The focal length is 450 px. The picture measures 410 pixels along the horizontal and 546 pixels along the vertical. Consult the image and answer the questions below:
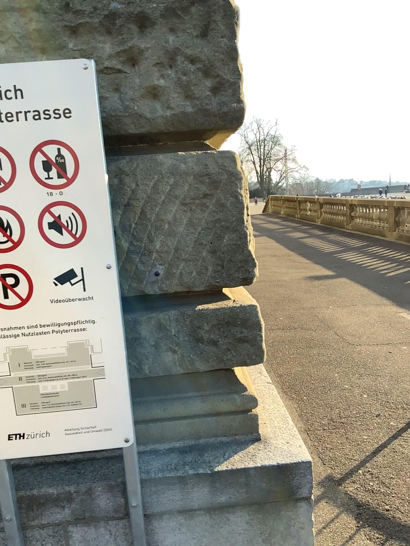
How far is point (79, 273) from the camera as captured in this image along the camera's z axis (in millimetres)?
1258

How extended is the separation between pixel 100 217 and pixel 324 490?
1989 mm

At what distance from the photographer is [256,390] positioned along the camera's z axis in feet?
5.96

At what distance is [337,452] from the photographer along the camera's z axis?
9.00ft

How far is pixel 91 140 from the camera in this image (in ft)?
3.95

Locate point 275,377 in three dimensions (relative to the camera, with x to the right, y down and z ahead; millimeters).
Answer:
(593, 919, 3771)

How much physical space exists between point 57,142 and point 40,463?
0.93 metres

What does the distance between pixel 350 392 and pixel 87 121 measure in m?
3.04

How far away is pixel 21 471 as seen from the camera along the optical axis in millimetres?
1359

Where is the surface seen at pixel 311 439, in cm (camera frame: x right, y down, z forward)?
(69, 111, 291)

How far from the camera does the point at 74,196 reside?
1.23 metres

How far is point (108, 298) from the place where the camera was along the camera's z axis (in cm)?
128

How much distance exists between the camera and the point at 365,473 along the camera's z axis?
2525mm

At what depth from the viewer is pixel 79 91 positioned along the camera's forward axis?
1.22 meters

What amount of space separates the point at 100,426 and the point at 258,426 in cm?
62

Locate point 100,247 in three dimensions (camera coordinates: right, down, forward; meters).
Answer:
(-0.29, -0.05, 1.25)
